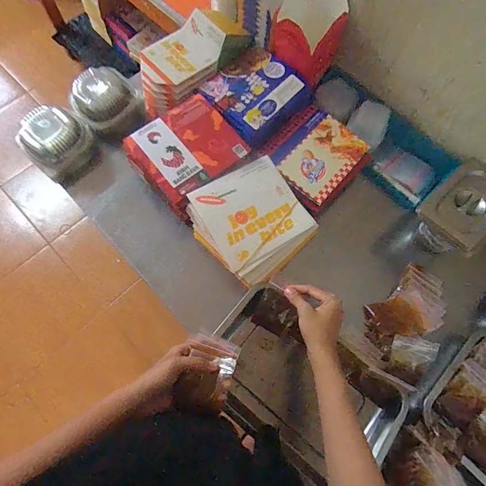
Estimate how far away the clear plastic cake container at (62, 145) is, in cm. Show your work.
Edge pixels: (28, 111), (87, 169)
Real size ≈ 16.5 cm
Apparent size = √((87 - 28)² + (169 - 111)²) = 83 px
Focal length ≈ 330 px
Depth = focal length × real size / apparent size = 330 × 16.5 / 83 = 65.6 cm
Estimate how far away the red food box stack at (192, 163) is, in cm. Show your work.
Edge pixels: (122, 144), (189, 219)
Real size ≈ 19.3 cm
Apparent size = √((189 - 122)² + (219 - 144)²) = 101 px
Depth = focal length × real size / apparent size = 330 × 19.3 / 101 = 63.1 cm
